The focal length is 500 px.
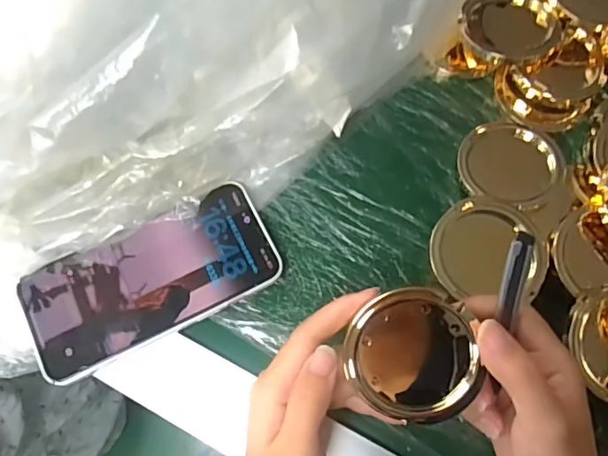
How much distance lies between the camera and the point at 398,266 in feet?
1.123

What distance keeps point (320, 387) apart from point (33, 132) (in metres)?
0.188

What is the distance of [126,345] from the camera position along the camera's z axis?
1.014 ft

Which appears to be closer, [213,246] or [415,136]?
[213,246]

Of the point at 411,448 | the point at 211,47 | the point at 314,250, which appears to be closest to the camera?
the point at 211,47

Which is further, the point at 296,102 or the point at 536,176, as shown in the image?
the point at 536,176

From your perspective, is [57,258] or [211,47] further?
[57,258]

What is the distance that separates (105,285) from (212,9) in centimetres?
18.3

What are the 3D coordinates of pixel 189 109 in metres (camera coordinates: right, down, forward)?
(-0.063, -0.066, 0.275)

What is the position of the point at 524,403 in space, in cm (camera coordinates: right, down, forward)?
(10.6, 8.4, 23.8)

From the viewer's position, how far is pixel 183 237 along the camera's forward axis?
33.0 cm

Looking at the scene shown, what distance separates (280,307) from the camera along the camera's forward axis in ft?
1.099

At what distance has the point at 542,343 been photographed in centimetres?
25.7

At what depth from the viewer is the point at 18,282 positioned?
1.047 ft

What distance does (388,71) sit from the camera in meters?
0.359

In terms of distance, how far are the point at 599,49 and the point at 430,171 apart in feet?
0.515

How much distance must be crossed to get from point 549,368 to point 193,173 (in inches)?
9.03

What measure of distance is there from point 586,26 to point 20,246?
0.426m

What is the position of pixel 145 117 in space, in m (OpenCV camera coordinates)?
(-0.086, -0.061, 0.270)

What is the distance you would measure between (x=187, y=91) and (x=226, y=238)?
0.103 metres

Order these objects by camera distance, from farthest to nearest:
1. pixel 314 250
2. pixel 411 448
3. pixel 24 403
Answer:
pixel 24 403 → pixel 314 250 → pixel 411 448

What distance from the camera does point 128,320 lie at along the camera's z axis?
1.033ft

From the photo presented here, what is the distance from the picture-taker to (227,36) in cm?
27.4
